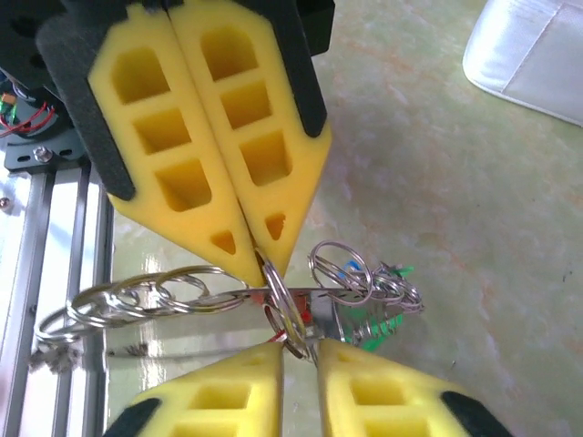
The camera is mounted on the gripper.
(1) Range to the surface at x=163, y=119, in cm?
Solution: About 7.6 centimeters
(2) Looking at this photo, is the surface at x=213, y=286 farther from the camera than the surface at x=188, y=80?
Solution: Yes
(3) Looking at this photo, what's the depth of the surface at x=261, y=411, in cm?
Solution: About 6.1 centimeters
(4) From the surface at x=213, y=286, how far is the surface at x=163, y=119, in cm?
Solution: About 19.8 centimeters
(5) Looking at this photo, is the surface at x=553, y=174 farther from the camera than the surface at x=87, y=397?
Solution: Yes
